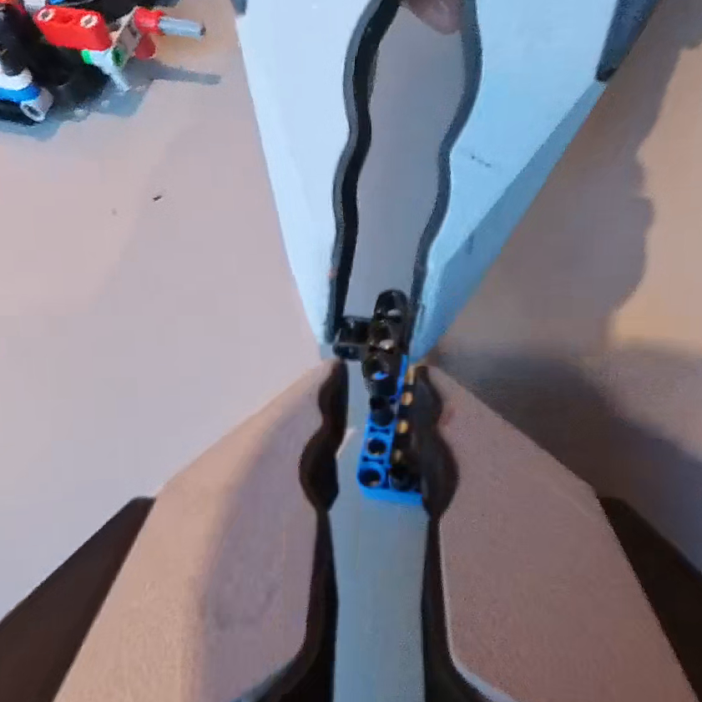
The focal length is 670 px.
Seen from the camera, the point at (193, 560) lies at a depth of 3.3 inches.
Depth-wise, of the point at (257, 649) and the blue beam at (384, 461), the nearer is the point at (257, 649).
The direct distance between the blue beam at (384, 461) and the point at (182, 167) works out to 5.1 inches.
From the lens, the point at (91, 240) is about 8.7 inches away.
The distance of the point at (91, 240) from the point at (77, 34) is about 2.4 inches.
